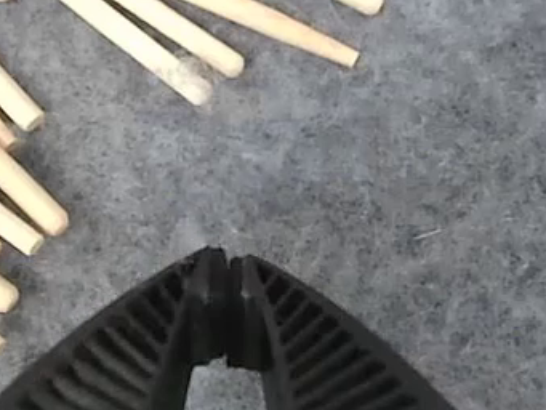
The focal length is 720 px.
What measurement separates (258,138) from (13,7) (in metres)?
0.060

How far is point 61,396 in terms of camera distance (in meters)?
0.093

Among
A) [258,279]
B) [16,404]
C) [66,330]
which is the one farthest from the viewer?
[66,330]

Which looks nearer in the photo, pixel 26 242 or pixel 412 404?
pixel 412 404

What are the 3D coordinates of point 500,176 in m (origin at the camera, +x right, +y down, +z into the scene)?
(0.047, -0.006, 0.147)

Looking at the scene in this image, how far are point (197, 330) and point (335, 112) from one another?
5.7 cm

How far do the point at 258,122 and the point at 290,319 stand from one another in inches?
2.04

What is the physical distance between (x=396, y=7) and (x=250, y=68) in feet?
0.112

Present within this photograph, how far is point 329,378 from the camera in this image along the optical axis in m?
0.098

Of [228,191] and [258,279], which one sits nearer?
[258,279]

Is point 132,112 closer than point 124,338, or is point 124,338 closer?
point 124,338

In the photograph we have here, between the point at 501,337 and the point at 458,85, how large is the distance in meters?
0.052

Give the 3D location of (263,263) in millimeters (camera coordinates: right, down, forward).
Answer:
(-2, 10, 127)

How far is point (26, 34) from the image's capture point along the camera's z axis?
0.152 meters

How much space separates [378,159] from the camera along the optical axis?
148mm

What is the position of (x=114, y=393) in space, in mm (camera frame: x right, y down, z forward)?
(-20, 23, 93)

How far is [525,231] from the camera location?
146 millimetres

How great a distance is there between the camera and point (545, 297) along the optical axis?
0.144 meters

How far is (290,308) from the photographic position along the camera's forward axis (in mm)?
115

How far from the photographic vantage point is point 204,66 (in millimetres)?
151

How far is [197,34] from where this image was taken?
15.0 cm

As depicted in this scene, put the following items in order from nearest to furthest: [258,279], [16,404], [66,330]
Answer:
[16,404] < [258,279] < [66,330]

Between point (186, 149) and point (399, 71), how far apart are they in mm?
48
